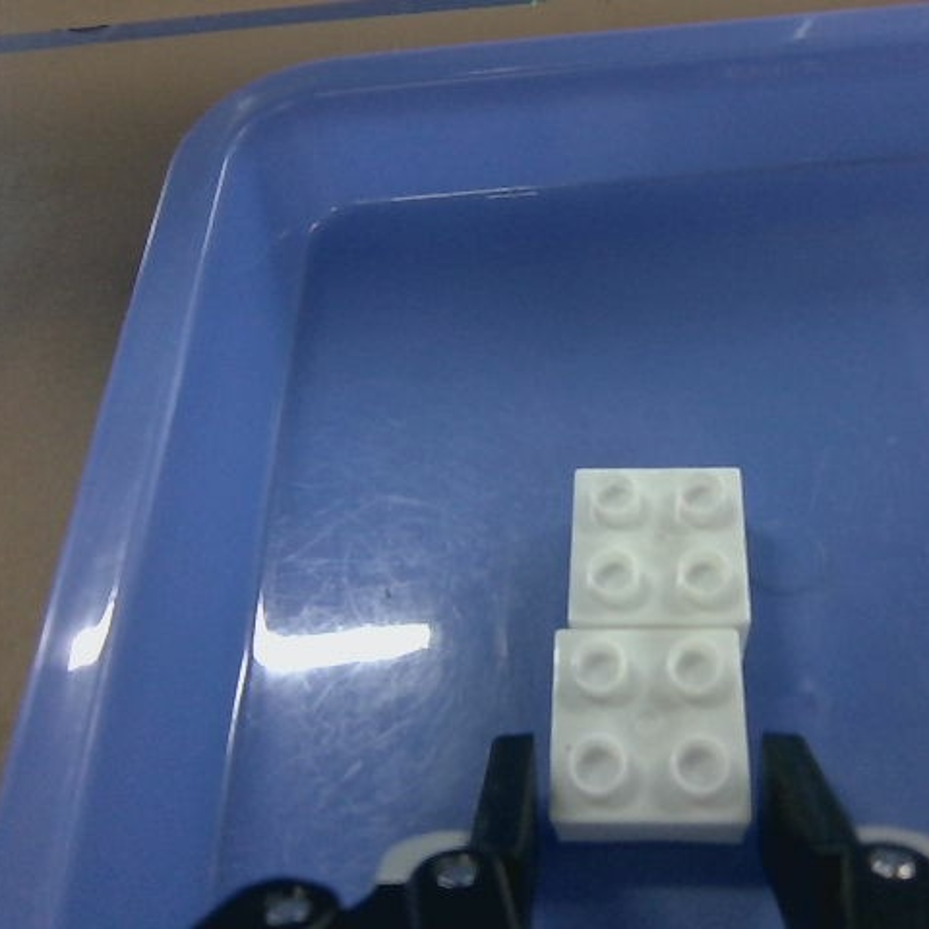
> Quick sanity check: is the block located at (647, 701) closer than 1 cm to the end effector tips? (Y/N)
N
